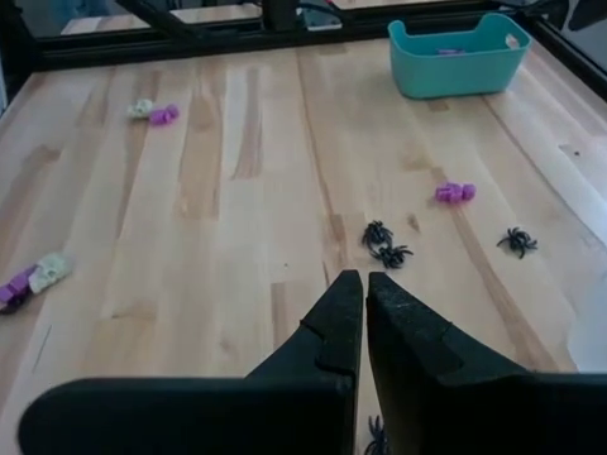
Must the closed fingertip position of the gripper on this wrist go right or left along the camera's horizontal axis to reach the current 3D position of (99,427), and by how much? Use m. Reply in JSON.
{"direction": "left", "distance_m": 0.035}

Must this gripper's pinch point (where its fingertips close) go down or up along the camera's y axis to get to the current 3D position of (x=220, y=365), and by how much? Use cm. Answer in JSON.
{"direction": "down", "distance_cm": 7.6}

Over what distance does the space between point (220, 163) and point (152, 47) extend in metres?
0.280

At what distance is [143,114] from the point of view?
49.3 cm

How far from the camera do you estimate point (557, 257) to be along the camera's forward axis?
31.7cm

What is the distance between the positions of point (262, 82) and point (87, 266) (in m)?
0.313

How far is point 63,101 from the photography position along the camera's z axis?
0.538 m

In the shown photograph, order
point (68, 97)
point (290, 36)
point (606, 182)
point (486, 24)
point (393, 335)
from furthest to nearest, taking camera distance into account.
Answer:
point (290, 36), point (68, 97), point (486, 24), point (606, 182), point (393, 335)

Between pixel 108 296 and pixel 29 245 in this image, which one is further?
pixel 29 245

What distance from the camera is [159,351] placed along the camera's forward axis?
29.3 cm

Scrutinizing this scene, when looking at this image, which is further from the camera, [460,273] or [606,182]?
[606,182]

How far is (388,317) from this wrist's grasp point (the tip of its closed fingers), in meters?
0.030

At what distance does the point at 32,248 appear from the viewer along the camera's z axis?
1.212 feet

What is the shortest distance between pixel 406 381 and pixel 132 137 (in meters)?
0.473

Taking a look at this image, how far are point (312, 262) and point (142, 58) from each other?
44.4cm

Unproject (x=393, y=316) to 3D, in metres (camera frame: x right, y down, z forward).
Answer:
(0.017, 0.017, 0.078)

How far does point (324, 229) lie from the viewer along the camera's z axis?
0.357 m

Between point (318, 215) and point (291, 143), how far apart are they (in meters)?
0.112

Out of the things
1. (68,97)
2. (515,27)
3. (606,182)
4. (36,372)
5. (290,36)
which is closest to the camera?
(36,372)

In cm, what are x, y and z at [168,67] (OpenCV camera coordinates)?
(-18.7, -22.4, 58.2)

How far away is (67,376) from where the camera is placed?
0.288m

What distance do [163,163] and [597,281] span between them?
409mm

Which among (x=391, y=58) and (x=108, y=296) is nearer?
(x=108, y=296)

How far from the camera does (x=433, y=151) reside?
0.417 m

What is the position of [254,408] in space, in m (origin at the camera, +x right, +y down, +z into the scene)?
(-0.004, 0.015, 0.034)

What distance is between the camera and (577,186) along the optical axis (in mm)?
367

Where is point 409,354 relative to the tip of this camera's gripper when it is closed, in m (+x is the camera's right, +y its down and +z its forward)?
(0.000, 0.004, -0.041)
